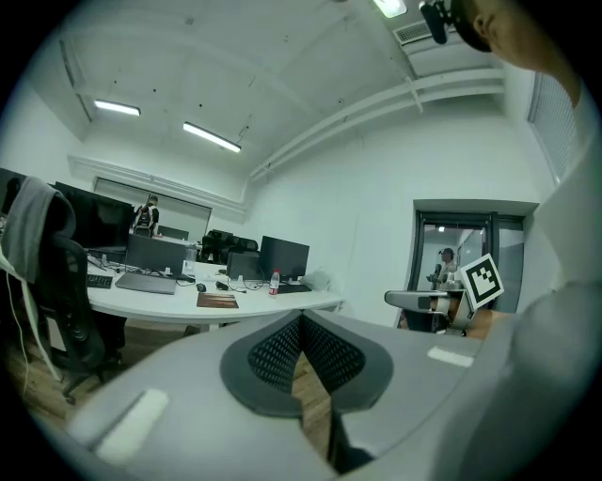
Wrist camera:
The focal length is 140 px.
I'd like the distance from the camera to the surface at 264,299. -> Its depth is about 97.5 cm.
If I drew a straight line from the surface at 192,332 to the surface at 264,299, how long would it be? -> Straight line: 111.5 cm.
How far into the scene is the surface at 320,165, counting from the camera? -> It's about 217.0 cm away.
From this vantage point, how far off is the surface at 232,178? -> The depth is 366.2 cm.
How far would I have to move to get from the surface at 320,165 to the surface at 232,178 in a straight line? -> Close to 276.3 cm.
What's the z-distance of the surface at 424,260 from the camera? -> Close to 112.8 cm.
